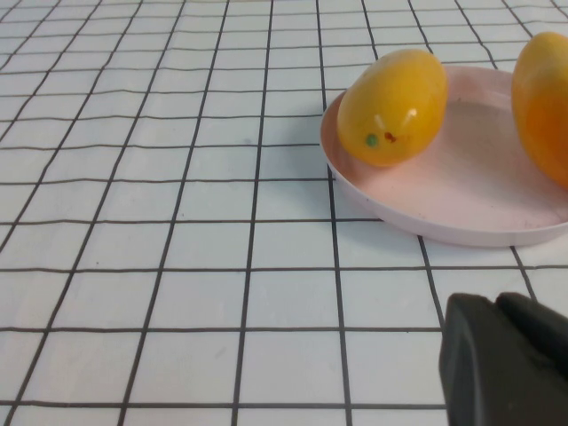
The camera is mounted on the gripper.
If the pink plate at (472, 191) gets towed away from the middle of the image, which side goes last, left or right?
left
Starting from the middle of the photo, should the arm slide left or right to avoid the pink plate at (472, 191)?
left
